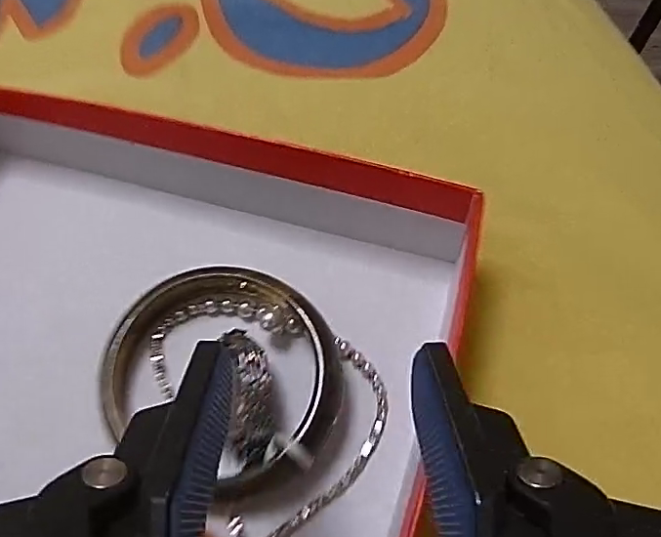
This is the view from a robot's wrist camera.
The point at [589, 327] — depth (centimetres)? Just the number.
19.5
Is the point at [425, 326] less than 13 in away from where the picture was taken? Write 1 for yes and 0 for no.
1
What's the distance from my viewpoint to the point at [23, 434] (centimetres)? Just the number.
17.4
